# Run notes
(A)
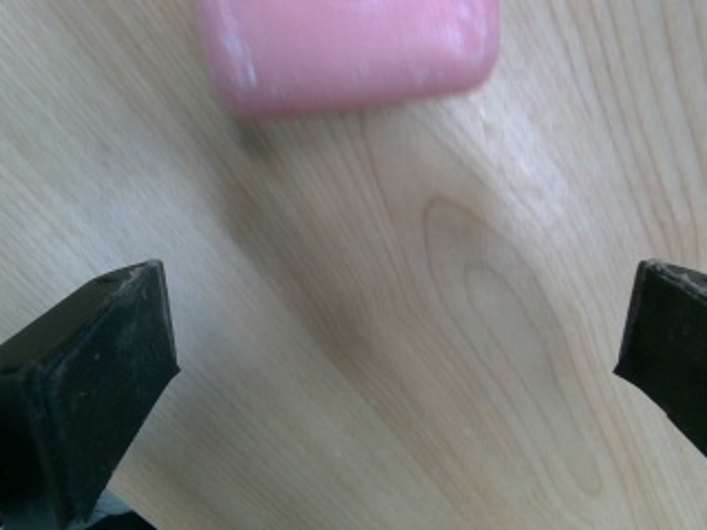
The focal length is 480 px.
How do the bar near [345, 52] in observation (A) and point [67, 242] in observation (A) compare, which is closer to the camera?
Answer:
bar near [345, 52] in observation (A)
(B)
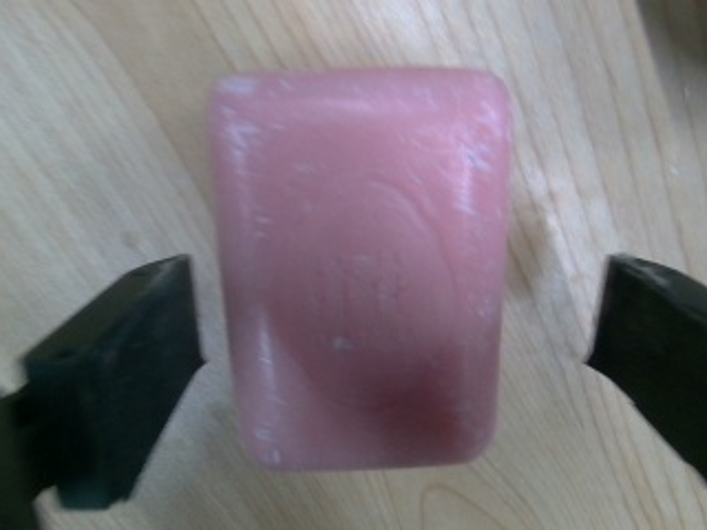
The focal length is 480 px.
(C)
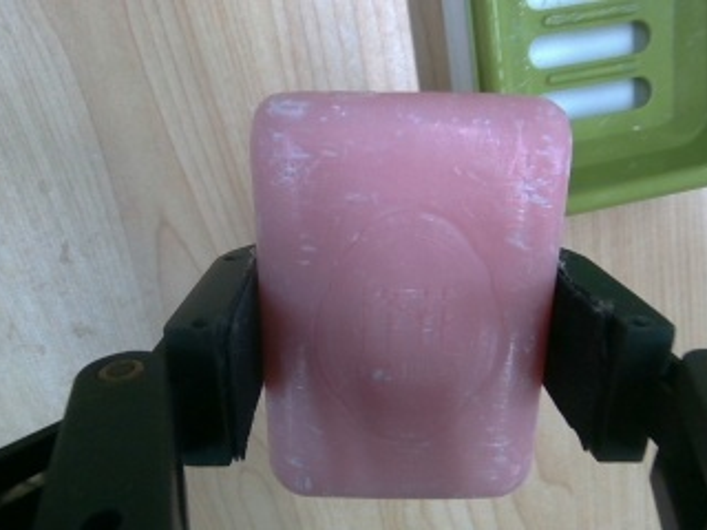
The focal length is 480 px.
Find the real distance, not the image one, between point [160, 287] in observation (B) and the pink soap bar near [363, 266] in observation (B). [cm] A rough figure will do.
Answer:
3
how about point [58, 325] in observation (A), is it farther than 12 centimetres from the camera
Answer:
No.
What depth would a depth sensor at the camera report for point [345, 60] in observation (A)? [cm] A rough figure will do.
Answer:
7
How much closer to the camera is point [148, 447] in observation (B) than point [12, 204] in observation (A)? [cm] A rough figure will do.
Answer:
4
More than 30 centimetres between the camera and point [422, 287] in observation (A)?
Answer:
No.
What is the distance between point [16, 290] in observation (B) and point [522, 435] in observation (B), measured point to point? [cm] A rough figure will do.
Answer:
13
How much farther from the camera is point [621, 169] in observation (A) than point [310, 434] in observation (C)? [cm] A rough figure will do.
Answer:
4
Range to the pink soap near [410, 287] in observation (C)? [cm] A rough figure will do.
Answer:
7
